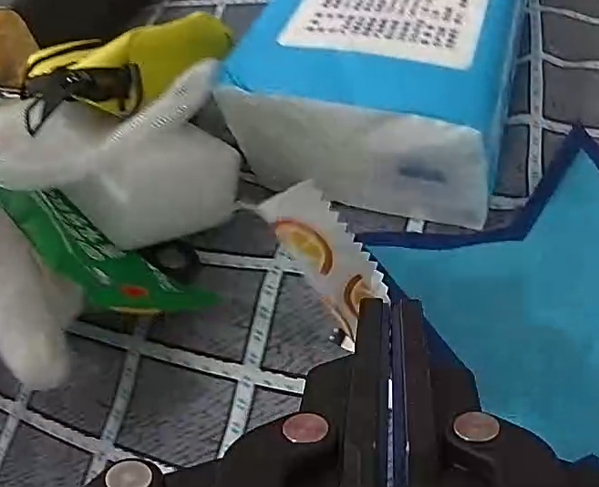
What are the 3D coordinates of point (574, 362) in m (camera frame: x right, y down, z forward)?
(0.081, 0.038, 0.153)

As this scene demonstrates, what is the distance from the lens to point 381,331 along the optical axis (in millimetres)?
110

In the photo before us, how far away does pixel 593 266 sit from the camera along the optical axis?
168mm

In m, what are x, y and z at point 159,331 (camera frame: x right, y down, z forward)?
(-0.050, 0.032, 0.195)

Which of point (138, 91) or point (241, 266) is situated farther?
point (241, 266)

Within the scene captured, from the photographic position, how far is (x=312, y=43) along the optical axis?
0.174 metres

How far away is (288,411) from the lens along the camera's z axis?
0.171m

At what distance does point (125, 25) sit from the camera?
1.019ft

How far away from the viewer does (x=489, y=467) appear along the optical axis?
0.236ft

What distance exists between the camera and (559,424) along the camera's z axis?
144 millimetres

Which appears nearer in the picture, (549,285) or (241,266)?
(549,285)

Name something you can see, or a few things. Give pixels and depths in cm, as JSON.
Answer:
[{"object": "small fruit-print sachet", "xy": [327, 258], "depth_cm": 15.1}, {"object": "blue star", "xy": [577, 327], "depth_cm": 15.8}]

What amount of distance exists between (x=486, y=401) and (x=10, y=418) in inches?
6.72

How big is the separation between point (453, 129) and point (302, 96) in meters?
0.047

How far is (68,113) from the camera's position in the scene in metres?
0.182

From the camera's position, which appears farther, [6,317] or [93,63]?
[93,63]

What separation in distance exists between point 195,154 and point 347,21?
0.222 ft
